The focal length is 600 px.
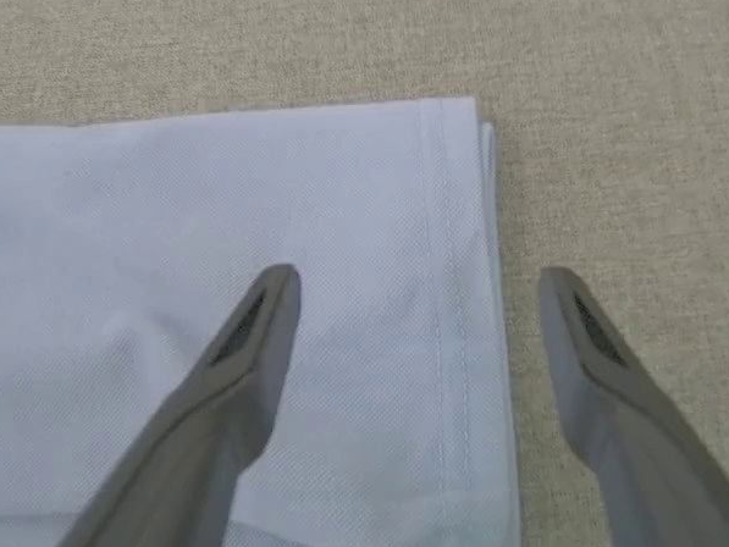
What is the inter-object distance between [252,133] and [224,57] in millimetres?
41

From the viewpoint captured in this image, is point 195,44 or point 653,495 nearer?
point 653,495

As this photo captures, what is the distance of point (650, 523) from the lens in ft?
0.21

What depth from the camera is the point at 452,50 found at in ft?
0.66

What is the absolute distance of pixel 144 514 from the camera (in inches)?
2.64

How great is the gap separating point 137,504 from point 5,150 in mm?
179

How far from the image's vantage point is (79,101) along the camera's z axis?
0.706ft

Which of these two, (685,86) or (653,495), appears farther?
(685,86)

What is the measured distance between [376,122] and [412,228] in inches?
1.45

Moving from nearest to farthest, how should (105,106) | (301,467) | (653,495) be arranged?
(653,495)
(301,467)
(105,106)

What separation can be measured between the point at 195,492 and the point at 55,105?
0.615ft

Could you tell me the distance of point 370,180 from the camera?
0.592 feet

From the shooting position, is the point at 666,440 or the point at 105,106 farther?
the point at 105,106

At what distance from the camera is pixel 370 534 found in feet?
0.52

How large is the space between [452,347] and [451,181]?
0.05 metres

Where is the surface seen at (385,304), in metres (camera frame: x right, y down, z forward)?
(0.006, 0.008, 0.170)

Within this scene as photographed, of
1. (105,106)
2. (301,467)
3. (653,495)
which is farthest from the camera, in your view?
(105,106)

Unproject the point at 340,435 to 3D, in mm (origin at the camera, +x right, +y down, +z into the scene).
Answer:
(-6, 43, 165)

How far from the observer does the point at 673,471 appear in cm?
6.6

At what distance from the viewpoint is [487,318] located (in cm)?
16.3

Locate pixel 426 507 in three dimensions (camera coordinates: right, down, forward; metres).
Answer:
(0.016, 0.060, 0.155)

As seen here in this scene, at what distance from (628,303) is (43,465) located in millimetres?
173

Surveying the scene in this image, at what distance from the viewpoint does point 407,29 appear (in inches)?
8.17
